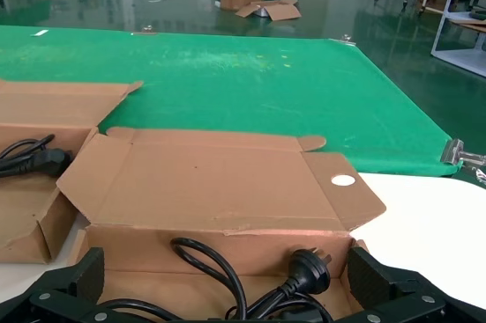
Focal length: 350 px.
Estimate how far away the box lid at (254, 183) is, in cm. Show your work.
True size ≈ 31.1 cm
Edges: (64, 175), (369, 189)
Size in pixels = √((369 − 64)² + (189 − 175)²) = 305 px
Depth = focal length × true size ÷ size in pixels = 350 × 31.1 ÷ 305 = 35.7 cm
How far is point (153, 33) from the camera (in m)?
0.962
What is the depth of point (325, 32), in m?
3.297
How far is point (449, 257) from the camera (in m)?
0.340
